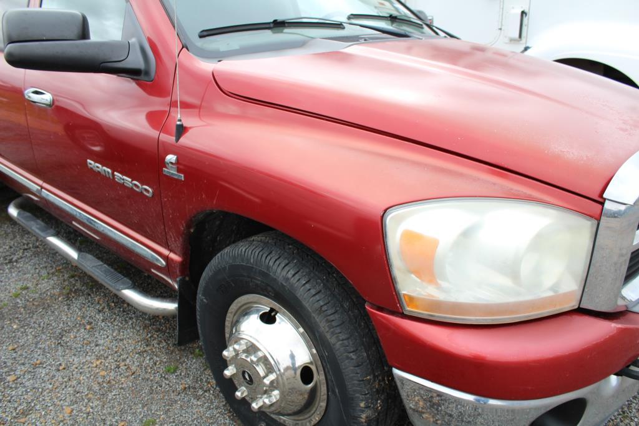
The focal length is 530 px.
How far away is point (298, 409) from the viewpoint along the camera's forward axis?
1668mm

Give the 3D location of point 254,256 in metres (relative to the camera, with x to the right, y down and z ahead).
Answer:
(-0.19, 0.13, 1.60)

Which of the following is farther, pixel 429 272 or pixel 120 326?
pixel 120 326

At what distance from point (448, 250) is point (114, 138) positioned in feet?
4.60

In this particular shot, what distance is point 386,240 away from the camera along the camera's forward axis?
1.27 meters

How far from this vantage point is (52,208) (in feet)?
9.25

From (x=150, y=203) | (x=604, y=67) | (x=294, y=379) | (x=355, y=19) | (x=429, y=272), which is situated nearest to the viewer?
(x=429, y=272)

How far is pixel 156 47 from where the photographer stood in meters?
1.94

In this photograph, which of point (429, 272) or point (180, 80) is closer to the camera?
point (429, 272)

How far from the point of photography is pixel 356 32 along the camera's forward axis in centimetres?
225

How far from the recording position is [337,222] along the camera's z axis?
53.1 inches

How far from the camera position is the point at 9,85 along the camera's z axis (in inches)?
107

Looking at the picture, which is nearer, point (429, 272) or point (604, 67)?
point (429, 272)

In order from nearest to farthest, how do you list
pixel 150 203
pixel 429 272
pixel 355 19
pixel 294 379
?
pixel 429 272
pixel 294 379
pixel 150 203
pixel 355 19

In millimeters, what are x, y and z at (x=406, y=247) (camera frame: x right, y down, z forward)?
(206, 82, 1255)

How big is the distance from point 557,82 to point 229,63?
113 centimetres

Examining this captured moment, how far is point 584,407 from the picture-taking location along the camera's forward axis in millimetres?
1332

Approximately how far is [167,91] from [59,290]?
64.2 inches

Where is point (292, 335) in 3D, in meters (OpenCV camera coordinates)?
(-0.08, 0.37, 1.59)

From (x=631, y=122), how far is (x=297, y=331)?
3.80ft

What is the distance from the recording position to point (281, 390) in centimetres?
163

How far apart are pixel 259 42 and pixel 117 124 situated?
63cm

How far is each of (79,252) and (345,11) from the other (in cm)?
172
